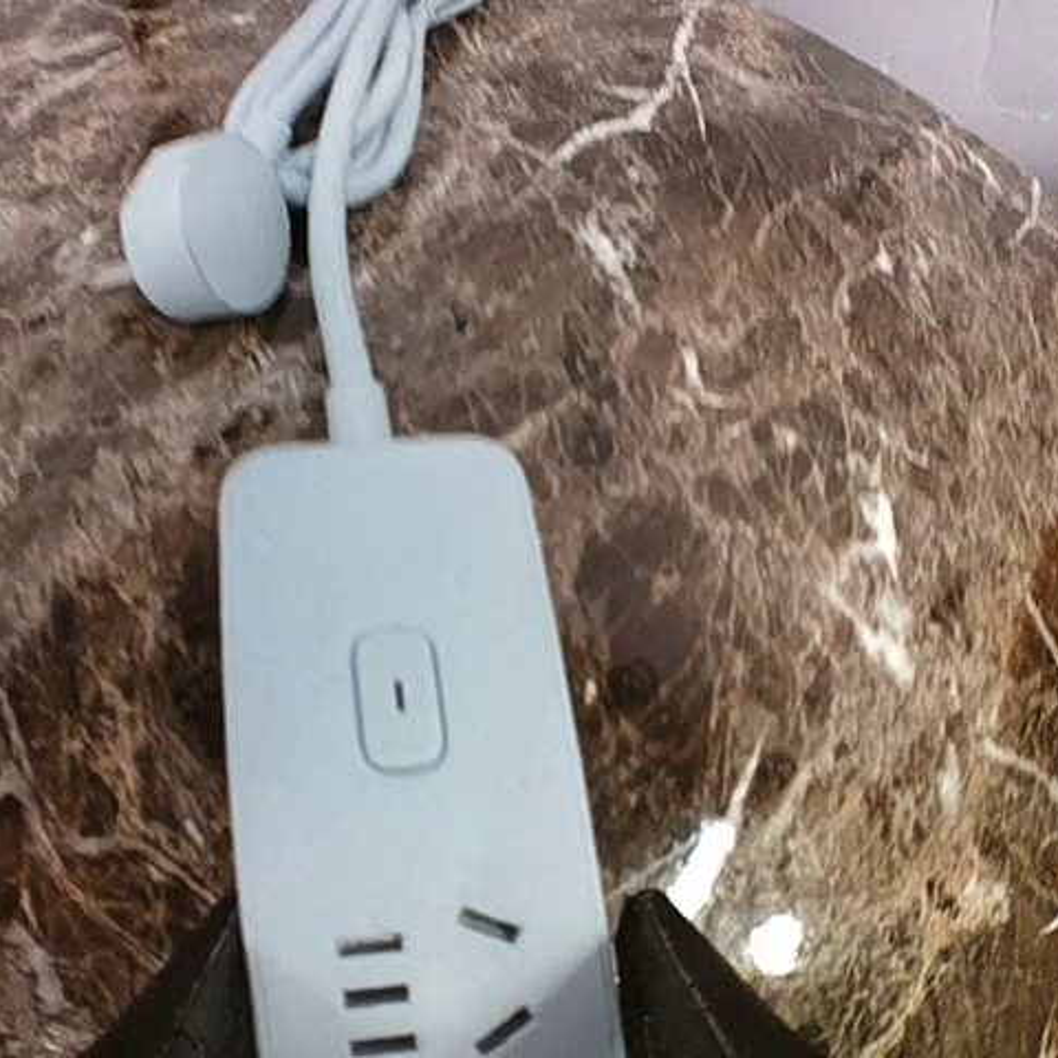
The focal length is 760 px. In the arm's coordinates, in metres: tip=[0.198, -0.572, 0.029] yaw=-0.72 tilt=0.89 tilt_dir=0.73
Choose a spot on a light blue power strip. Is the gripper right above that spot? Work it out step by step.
Light blue power strip: pixel (400, 728)
Where the gripper would land: (453, 932)
Offset right in the picture: about -0.008 m
Offset up in the picture: about 0.026 m
Picture right, in the arm's axes = (cos(yaw), sin(yaw)) = (cos(-0.72), sin(-0.72)) = (0.752, -0.659)
Picture up, in the arm's axes = (-sin(yaw), cos(yaw)) = (0.659, 0.752)
Move = offset right * picture right + offset up * picture up = -0.008 * (0.752, -0.659) + 0.026 * (0.659, 0.752) = (0.011, 0.025) m
Target = tip + move = (0.198, -0.572) + (0.011, 0.025) = (0.209, -0.547) m
Distance to move = sqrt(0.011^2 + 0.025^2) = 0.027 m
Lined up (within 0.02 m)? 0.027 >= 0.02, so no
